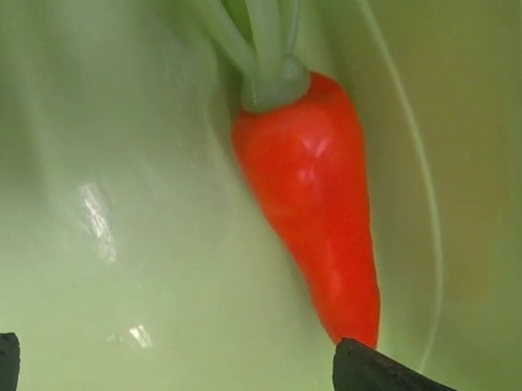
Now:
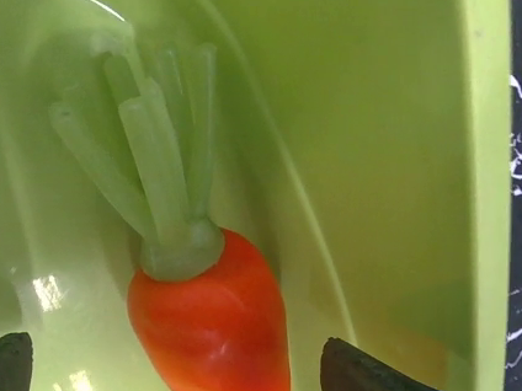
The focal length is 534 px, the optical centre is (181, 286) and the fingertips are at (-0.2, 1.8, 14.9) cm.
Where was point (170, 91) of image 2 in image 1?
out of view
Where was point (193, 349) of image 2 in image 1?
[284, 175]
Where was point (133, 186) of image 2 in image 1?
[237, 24]
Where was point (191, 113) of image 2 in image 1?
out of view
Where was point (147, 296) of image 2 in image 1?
[245, 126]
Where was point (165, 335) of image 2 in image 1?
[260, 161]
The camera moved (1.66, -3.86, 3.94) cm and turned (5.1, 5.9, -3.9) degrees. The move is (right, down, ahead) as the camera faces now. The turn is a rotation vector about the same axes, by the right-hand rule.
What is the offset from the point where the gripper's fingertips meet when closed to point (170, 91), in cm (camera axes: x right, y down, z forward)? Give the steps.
Same point in image 1: out of view, so can't triangulate
Estimated depth ≈ 13.4 cm
Right of the camera = (x - centre x) * depth / focal length = (170 - 181) * 13.4 / 534 = -0.3 cm
Down from the camera = (y - centre y) * depth / focal length = (91 - 286) * 13.4 / 534 = -4.9 cm
From the fingertips = (right, down, depth) - fingertips = (-0.3, -4.9, 13.4) - (-0.2, 1.8, 14.9) = (-0.1, -6.7, -1.5) cm
Between the fingers? no
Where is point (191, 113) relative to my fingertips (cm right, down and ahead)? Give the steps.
Same point in image 1: out of view, so can't triangulate
Estimated depth ≈ 13.8 cm
Right of the camera = (x - centre x) * depth / focal length = (191 - 181) * 13.8 / 534 = 0.3 cm
Down from the camera = (y - centre y) * depth / focal length = (113 - 286) * 13.8 / 534 = -4.5 cm
From the fingertips = (right, down, depth) - fingertips = (0.3, -4.5, 13.8) - (-0.2, 1.8, 14.9) = (0.5, -6.3, -1.1) cm
Between the fingers? no
